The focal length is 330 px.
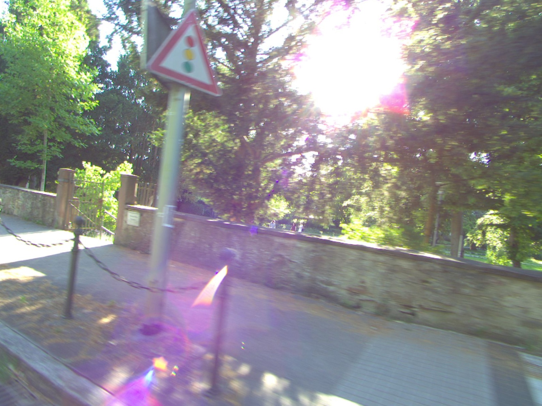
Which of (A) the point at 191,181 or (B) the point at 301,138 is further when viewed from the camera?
(A) the point at 191,181

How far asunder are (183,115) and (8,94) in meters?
15.2

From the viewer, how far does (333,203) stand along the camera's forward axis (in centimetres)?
615

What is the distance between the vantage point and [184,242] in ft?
21.5

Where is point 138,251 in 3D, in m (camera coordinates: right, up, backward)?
(-2.92, -1.02, -7.19)

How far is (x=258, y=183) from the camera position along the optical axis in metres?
8.78

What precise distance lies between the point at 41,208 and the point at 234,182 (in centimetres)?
605

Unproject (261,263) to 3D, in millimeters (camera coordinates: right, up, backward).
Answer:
(-172, -1001, -5676)

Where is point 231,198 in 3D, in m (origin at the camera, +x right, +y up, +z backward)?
(-0.95, 0.11, -7.85)

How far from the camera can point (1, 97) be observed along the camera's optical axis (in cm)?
1391

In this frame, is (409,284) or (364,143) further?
(364,143)

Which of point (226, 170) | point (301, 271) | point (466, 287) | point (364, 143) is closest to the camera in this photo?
point (466, 287)

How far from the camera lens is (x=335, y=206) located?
6262 mm

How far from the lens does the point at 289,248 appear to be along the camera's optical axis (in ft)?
17.8

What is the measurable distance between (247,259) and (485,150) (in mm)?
4383

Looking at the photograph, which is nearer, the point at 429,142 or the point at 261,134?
the point at 429,142

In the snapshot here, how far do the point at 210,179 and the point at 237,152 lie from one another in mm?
1055

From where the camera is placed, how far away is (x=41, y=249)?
20.9ft

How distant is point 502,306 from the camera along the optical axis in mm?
3997

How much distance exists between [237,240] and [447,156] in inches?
153

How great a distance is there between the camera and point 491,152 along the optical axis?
556 cm

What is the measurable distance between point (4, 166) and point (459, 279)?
2478cm

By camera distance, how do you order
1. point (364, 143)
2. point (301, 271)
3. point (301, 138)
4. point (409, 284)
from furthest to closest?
point (301, 138), point (364, 143), point (301, 271), point (409, 284)
